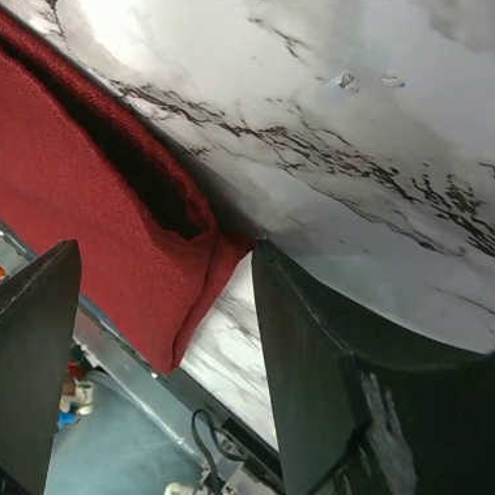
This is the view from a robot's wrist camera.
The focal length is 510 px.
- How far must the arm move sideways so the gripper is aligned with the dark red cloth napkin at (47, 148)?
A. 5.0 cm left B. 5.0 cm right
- A
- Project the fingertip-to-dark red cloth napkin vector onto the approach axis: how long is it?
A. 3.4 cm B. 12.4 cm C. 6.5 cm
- C
